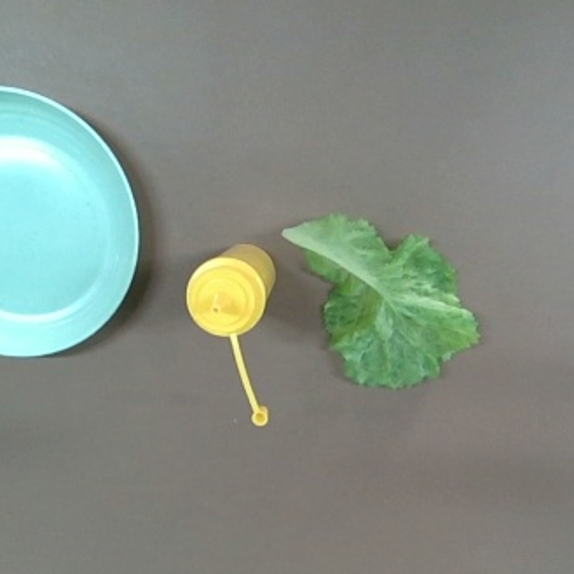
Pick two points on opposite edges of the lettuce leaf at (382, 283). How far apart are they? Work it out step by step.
True size: about 13.9 cm
Edges: (355, 220), (423, 379)
Size in the image = sqrt((423 - 355)^2 + (379 - 220)^2) = 173 px
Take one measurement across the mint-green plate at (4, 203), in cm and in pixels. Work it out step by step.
True size: about 20.0 cm
Edges: (6, 88), (6, 355)
Size in the image = 355 - 88 = 267 px
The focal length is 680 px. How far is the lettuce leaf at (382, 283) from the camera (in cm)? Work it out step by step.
Distance from the camera = focal length * true size / size in the image = 680 * 13.9 / 173 = 54.6 cm
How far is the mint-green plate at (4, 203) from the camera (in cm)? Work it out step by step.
Distance from the camera = focal length * true size / size in the image = 680 * 20.0 / 267 = 50.9 cm
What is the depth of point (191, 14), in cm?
48.8
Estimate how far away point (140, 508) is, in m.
0.596
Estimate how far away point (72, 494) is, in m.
0.592
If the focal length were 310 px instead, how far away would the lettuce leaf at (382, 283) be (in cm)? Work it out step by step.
Distance from the camera = focal length * true size / size in the image = 310 * 13.9 / 173 = 24.9 cm
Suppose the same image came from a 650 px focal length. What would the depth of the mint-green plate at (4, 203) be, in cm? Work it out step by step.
Distance from the camera = focal length * true size / size in the image = 650 * 20.0 / 267 = 48.7 cm
